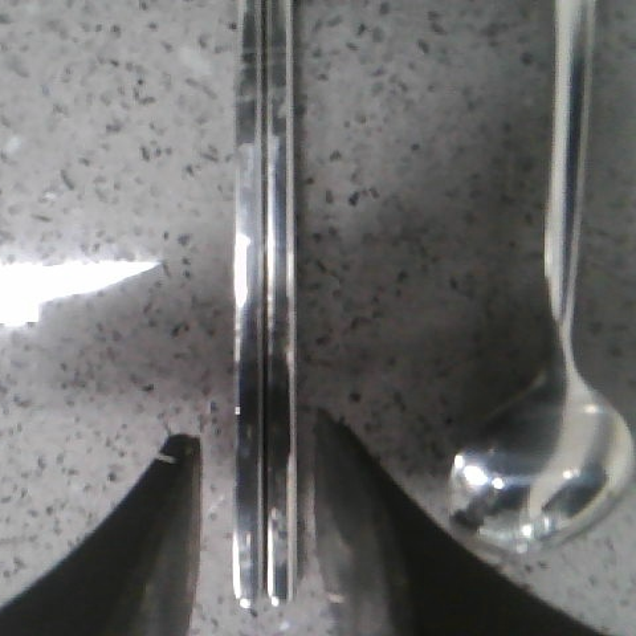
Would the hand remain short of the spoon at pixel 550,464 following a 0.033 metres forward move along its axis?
nope
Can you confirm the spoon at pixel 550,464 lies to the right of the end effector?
yep
